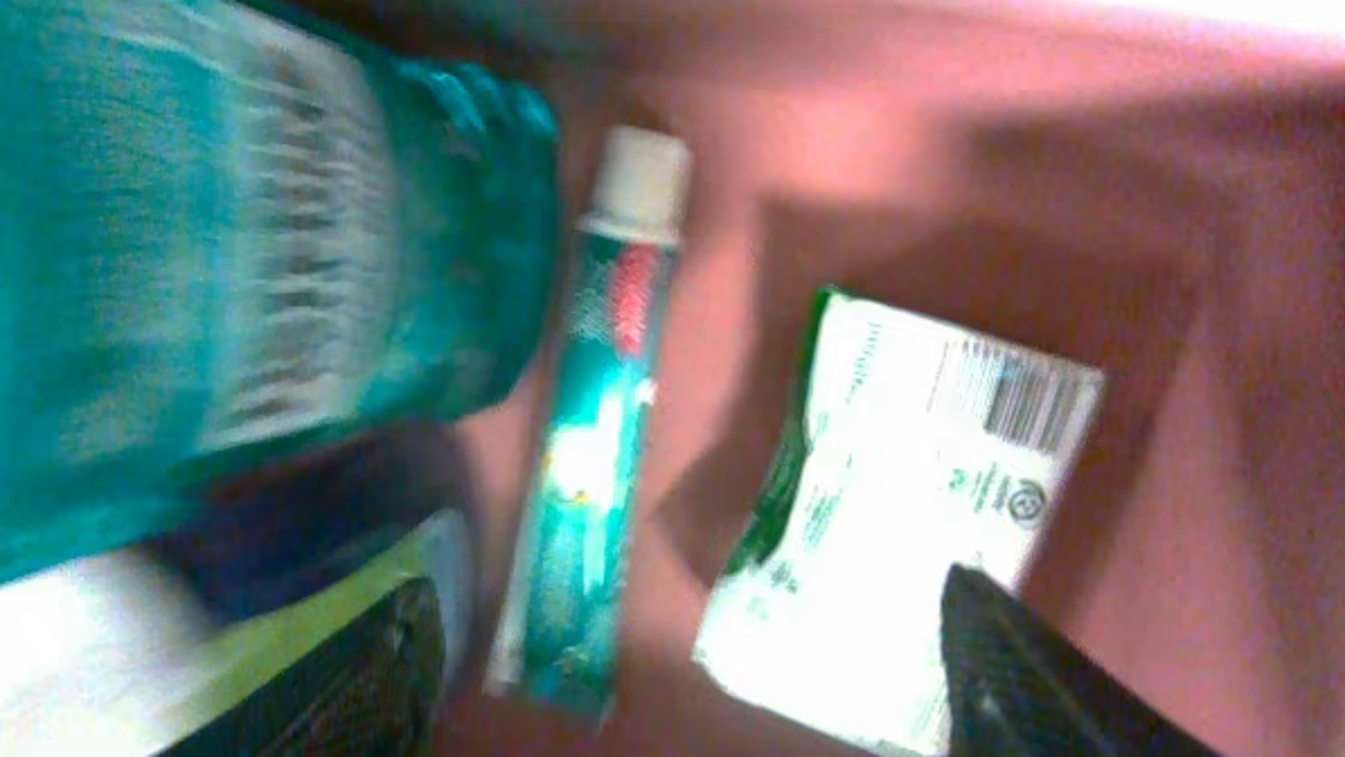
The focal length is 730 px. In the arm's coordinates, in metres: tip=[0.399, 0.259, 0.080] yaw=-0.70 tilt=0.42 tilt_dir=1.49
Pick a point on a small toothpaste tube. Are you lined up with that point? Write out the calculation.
Small toothpaste tube: pixel (553, 647)
Going straight down, the gripper lands at: (755, 464)
Offset right in the picture ≈ -0.050 m
Offset up in the picture ≈ -0.049 m
Picture right, in the arm's axes = (cos(yaw), sin(yaw)) = (cos(-0.70), sin(-0.70)) = (0.765, -0.644)
Picture up, in the arm's axes = (-sin(yaw), cos(yaw)) = (0.644, 0.765)
Move = offset right * picture right + offset up * picture up = -0.050 * (0.765, -0.644) + (-0.049) * (0.644, 0.765) = (-0.070, -0.005) m
Goal = tip + move = (0.399, 0.259) + (-0.070, -0.005) = (0.329, 0.254) m
Distance to move = sqrt((-0.070)^2 + (-0.005)^2) = 0.070 m
Lined up (within 0.02 m)? 0.070 >= 0.02, so no
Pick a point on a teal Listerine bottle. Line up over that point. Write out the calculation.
Teal Listerine bottle: pixel (253, 194)
Going straight down, the gripper lands at: (755, 464)
Offset right in the picture ≈ -0.050 m
Offset up in the picture ≈ 0.055 m
Picture right, in the arm's axes = (cos(yaw), sin(yaw)) = (cos(-0.70), sin(-0.70)) = (0.765, -0.644)
Picture up, in the arm's axes = (-sin(yaw), cos(yaw)) = (0.644, 0.765)
Move = offset right * picture right + offset up * picture up = -0.050 * (0.765, -0.644) + 0.055 * (0.644, 0.765) = (-0.003, 0.074) m
Goal = tip + move = (0.399, 0.259) + (-0.003, 0.074) = (0.396, 0.333) m
Distance to move = sqrt((-0.003)^2 + 0.074^2) = 0.074 m
Lined up before moving (within 0.02 m)? 0.074 >= 0.02, so no
